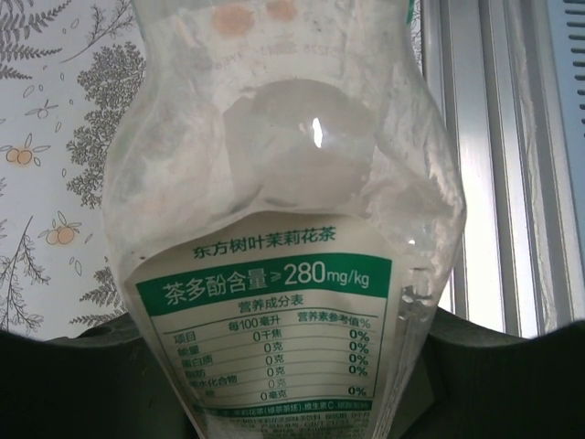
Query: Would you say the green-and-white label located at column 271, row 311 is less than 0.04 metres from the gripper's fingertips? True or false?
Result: false
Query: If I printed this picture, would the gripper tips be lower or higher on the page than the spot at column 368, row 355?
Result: higher
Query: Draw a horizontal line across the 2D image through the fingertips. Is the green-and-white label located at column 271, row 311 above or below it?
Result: below
